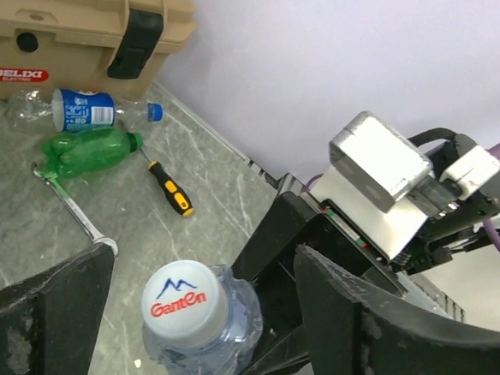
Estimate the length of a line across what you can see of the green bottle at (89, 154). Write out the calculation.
Physical span ≈ 5.9 cm
Opposite edges: (82, 130), (94, 171)
Span in the image = √((94 - 82)² + (171 - 130)²) = 43 px
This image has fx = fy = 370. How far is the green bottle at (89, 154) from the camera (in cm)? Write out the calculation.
Distance = focal length × physical span / span in the image = 370 × 5.9 / 43 = 50.8 cm
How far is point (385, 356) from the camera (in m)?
0.069
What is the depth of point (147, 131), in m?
0.649
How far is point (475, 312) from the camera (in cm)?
94.5
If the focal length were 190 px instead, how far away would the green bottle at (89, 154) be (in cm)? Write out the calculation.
Distance = focal length × physical span / span in the image = 190 × 5.9 / 43 = 26.1 cm
